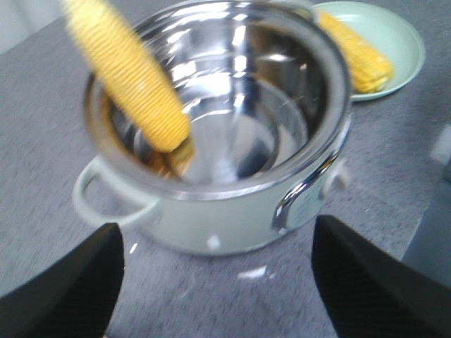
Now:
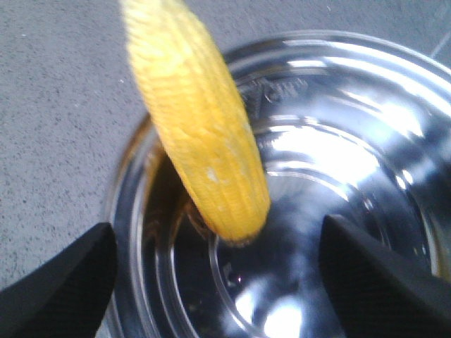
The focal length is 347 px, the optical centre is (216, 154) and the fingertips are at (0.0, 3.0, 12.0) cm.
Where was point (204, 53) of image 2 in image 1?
[110, 8]
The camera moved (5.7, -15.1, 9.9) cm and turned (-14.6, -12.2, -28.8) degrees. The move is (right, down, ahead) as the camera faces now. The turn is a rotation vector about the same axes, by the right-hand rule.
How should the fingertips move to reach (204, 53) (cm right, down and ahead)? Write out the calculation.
Same point in image 1: (110, 8)
Lens distortion: small
With the camera's turn undone = (110, 8) rotated by (14.6, 12.2, 28.8) degrees = (292, -125)
Parallax in y = -125 - 53 = -178 px
Pixels from centre = -125 - 154 = -279 px
Depth = (focal length · move down - pixels from centre · move ahead) / parallax = (347 · (-15.1) - (-279) · 9.9) / (-178) = (-5239.7 - (-2762.1)) / (-178) = -2477.6 / (-178) = 13.9 cm
Right of the camera = (x - centre x) · depth / focal length = (204 - 216) · 13.9 / 347 = -0.5 cm
Down from the camera = (y - centre y) · depth / focal length = (53 - 154) · 13.9 / 347 = -4.0 cm
Offset = (right, down, depth) - fingertips = (-0.5, -4.0, 13.9) - (0.0, 3.0, 12.0) = (-0.5, -7.0, 1.9) cm
Between the fingers? no
